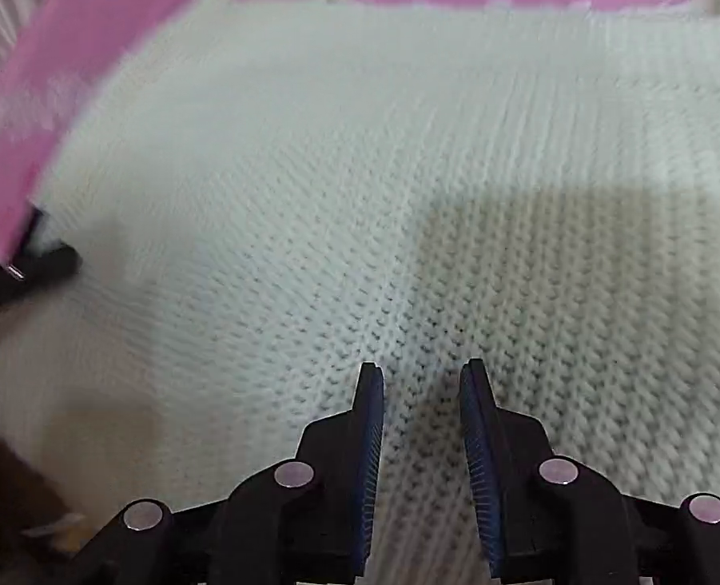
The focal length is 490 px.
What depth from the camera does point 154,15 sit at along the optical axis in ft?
0.98

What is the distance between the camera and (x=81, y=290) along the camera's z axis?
204 millimetres

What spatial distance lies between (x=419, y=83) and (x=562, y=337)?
0.10 meters

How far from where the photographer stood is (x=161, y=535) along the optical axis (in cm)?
6.8

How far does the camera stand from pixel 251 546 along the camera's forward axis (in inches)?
2.55

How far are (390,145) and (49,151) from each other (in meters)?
0.30

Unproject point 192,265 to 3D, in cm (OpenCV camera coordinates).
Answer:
(-6.3, -0.9, 17.9)

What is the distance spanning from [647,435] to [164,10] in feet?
1.22

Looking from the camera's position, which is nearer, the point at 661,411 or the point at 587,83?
the point at 661,411

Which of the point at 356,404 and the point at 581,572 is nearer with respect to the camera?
the point at 581,572

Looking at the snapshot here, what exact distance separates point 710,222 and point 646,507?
8.2cm

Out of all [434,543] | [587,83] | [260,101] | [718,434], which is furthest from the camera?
[260,101]

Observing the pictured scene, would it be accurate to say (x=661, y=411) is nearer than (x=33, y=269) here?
Yes

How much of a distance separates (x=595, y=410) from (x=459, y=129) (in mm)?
97

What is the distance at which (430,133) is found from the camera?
0.512ft

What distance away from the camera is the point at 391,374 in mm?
135

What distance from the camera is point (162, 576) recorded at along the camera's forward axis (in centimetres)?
6.2

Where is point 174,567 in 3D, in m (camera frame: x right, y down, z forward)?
(-0.031, 0.045, 0.068)

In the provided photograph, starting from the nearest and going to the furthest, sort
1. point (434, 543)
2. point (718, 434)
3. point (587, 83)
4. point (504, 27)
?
point (718, 434), point (434, 543), point (587, 83), point (504, 27)

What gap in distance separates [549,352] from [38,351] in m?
0.23

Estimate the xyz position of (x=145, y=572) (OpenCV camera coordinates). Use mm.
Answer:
(-33, 42, 60)

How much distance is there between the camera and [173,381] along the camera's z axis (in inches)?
6.73

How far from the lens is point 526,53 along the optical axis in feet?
0.51
